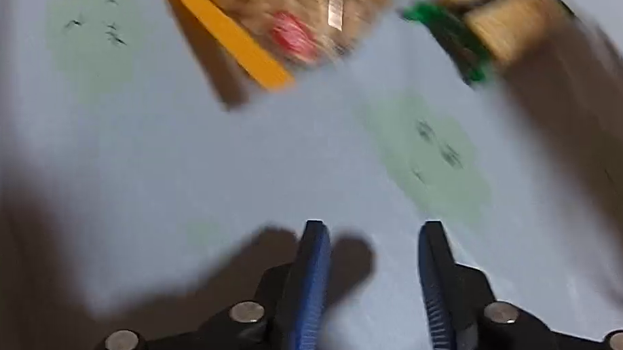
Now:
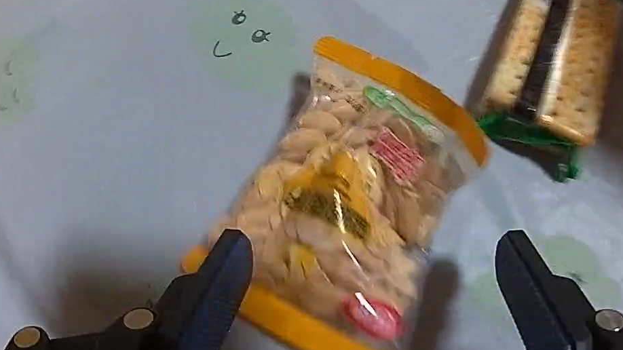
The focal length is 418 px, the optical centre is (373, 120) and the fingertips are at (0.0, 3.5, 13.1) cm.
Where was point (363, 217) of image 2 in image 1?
out of view
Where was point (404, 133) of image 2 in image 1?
out of view
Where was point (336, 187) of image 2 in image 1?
out of view
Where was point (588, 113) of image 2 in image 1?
[508, 42]
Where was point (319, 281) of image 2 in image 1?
out of view
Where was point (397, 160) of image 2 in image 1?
out of view
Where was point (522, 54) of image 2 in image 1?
out of view
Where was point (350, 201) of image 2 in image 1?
out of view
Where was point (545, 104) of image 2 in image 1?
[479, 17]
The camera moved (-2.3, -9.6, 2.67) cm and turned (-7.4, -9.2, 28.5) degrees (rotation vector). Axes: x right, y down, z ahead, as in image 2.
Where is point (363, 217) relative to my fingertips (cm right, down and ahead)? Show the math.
Match in image 1: out of view, so can't triangulate
Estimated depth ≈ 12.1 cm
Right of the camera = (x - centre x) × depth / focal length = (363 - 373) × 12.1 / 418 = -0.3 cm
Down from the camera = (y - centre y) × depth / focal length = (217 - 120) × 12.1 / 418 = 2.8 cm
From the fingertips = (right, down, depth) - fingertips = (-0.3, 2.8, 12.1) - (0.0, 3.5, 13.1) = (-0.3, -0.7, -1.0) cm
Is that point where the fingertips would close? yes
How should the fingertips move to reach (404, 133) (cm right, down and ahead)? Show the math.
Match in image 1: out of view, so can't triangulate
Estimated depth ≈ 13.0 cm
Right of the camera = (x - centre x) × depth / focal length = (404 - 373) × 13.0 / 418 = 1.0 cm
Down from the camera = (y - centre y) × depth / focal length = (133 - 120) × 13.0 / 418 = 0.4 cm
From the fingertips = (right, down, depth) - fingertips = (1.0, 0.4, 13.0) - (0.0, 3.5, 13.1) = (1.0, -3.1, -0.1) cm
Is that point where the fingertips would close? no
